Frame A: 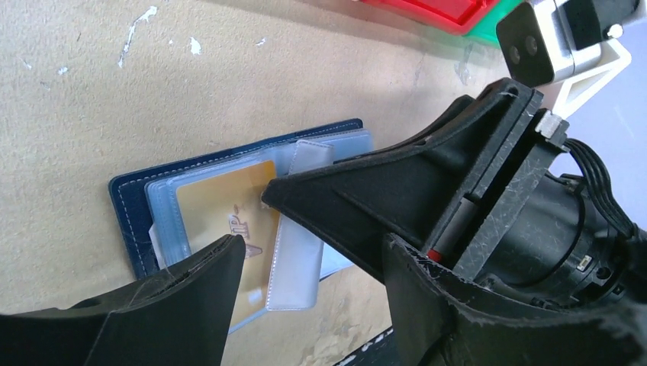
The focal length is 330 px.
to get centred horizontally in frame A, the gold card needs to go right.
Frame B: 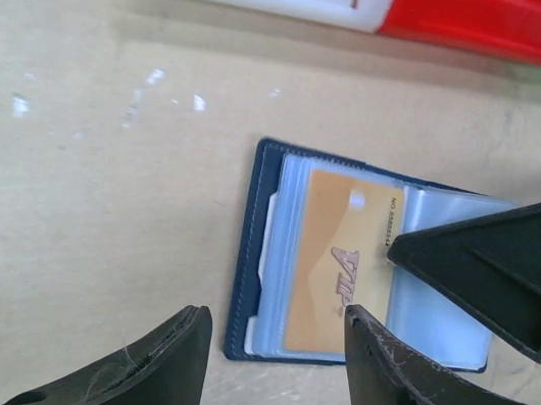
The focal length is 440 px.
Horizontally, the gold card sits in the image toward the right.
